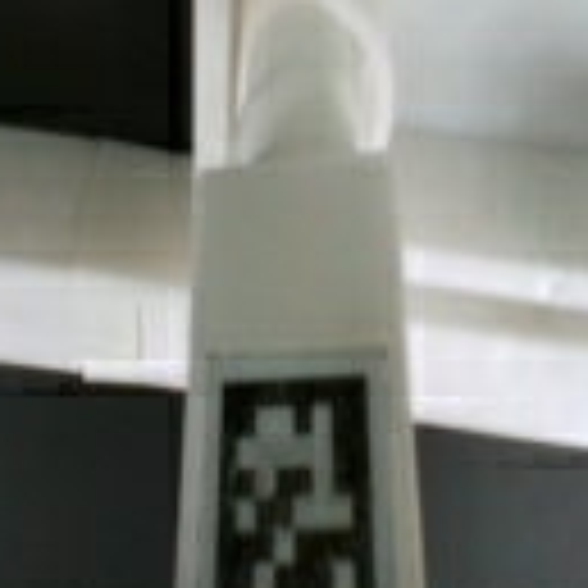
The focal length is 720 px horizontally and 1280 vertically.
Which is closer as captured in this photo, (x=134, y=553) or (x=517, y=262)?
(x=517, y=262)

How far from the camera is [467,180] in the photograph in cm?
18.1

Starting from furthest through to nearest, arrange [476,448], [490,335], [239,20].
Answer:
[476,448] > [490,335] > [239,20]

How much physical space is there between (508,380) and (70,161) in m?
0.120

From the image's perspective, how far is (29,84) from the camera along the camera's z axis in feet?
0.623

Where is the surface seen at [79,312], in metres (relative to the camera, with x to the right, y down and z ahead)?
(-0.055, 0.003, 0.183)

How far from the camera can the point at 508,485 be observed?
0.250 meters

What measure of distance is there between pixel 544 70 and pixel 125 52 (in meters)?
0.105

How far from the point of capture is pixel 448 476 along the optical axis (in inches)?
9.78

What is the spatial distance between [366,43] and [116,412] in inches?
5.19

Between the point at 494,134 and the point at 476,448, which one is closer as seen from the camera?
the point at 494,134

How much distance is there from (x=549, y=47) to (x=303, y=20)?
8.3cm

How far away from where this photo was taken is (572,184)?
0.603ft

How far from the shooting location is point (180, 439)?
247mm

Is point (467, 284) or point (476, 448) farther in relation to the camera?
point (476, 448)

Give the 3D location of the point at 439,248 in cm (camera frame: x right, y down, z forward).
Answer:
(3.4, -0.6, 17.0)

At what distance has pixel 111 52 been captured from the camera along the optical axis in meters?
0.185

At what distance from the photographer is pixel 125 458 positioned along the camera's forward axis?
0.825ft

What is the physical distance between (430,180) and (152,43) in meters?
0.073

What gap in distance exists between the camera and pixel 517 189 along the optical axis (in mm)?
181

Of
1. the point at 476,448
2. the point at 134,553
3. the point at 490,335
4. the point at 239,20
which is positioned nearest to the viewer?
the point at 239,20

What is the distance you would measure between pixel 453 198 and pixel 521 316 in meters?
0.023

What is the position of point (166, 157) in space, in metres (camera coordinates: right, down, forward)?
(-0.035, -0.021, 0.198)
